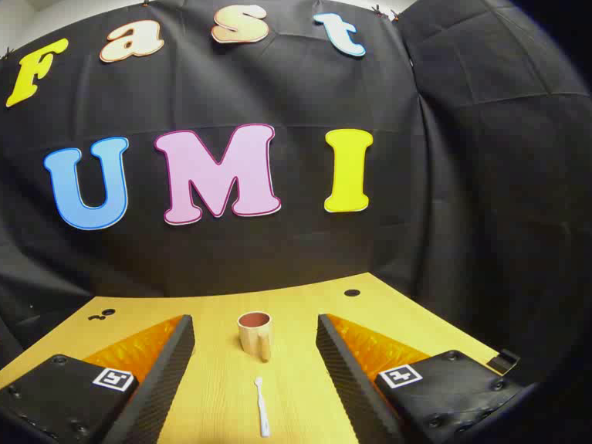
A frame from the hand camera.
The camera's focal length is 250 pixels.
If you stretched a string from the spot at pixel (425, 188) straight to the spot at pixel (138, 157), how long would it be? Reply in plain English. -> Just about 104.8 cm.
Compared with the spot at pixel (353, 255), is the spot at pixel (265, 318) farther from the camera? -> no
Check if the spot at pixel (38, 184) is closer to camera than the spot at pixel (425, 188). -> yes
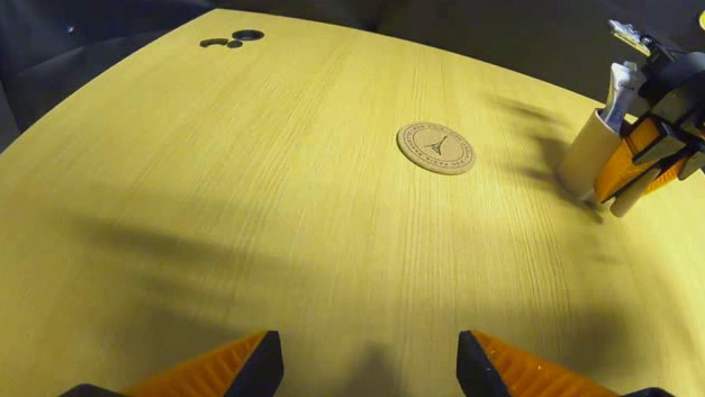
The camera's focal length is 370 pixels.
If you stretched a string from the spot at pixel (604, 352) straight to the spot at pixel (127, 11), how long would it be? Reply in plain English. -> Just about 90.4 cm.
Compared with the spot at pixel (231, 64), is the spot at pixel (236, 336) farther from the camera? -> no
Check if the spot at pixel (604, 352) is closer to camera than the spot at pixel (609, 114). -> yes
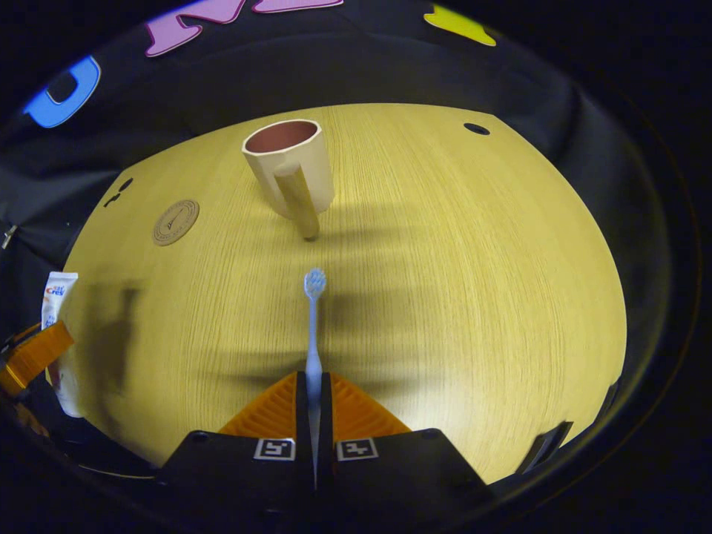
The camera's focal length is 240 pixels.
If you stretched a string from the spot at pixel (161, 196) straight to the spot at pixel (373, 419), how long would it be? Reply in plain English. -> Just about 49.0 cm.
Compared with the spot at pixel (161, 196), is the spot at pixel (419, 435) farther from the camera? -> no
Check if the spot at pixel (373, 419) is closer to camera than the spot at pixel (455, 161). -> yes
